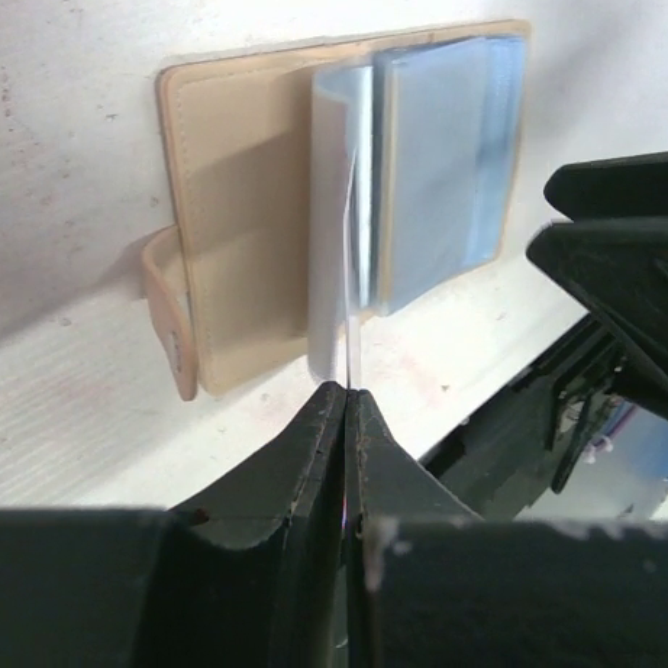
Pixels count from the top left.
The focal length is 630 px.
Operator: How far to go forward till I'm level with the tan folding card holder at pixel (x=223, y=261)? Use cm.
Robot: ~5.6 cm
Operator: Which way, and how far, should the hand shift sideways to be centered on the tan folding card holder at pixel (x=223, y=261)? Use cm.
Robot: 4.0 cm left
